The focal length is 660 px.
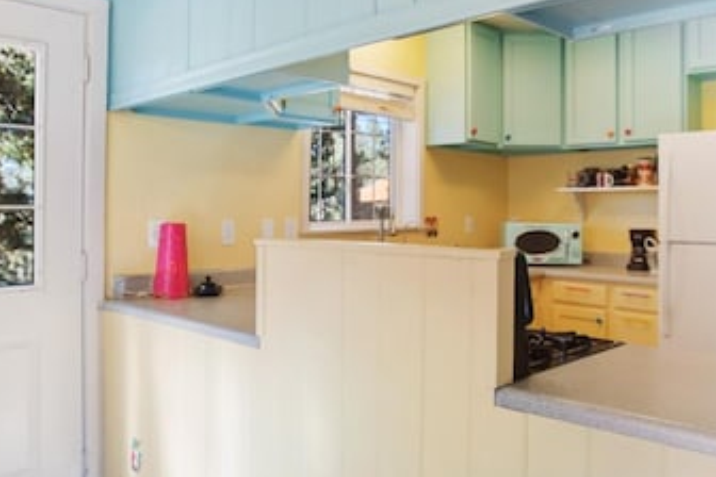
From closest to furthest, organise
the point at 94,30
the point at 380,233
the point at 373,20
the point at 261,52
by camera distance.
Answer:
the point at 373,20
the point at 261,52
the point at 94,30
the point at 380,233

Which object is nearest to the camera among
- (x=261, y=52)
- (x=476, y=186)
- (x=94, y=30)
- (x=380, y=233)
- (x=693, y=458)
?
(x=693, y=458)

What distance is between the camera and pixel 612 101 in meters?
3.92

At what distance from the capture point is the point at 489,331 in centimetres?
130

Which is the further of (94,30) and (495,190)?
(495,190)

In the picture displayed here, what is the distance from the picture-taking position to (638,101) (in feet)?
12.5

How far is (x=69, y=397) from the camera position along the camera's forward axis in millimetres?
2594

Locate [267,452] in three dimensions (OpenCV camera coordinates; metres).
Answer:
(-0.25, 0.60, 1.84)

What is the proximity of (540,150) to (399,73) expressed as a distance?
45.3 inches

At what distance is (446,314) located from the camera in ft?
4.50

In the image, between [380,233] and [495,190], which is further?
[495,190]

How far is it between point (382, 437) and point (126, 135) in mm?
1801

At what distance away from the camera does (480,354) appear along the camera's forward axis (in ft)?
4.31

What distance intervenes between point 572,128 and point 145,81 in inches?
105

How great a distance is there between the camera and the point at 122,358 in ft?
8.30

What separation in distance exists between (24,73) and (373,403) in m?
1.89

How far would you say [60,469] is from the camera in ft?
8.43

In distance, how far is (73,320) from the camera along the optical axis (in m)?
2.60

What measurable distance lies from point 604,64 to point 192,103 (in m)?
2.56

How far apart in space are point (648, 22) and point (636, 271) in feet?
8.66

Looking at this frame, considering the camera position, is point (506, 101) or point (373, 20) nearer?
point (373, 20)

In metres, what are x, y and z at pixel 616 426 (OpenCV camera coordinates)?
(0.45, 0.33, 1.11)

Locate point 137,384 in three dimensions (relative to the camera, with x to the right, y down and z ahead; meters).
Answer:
(-0.81, 0.54, 2.44)
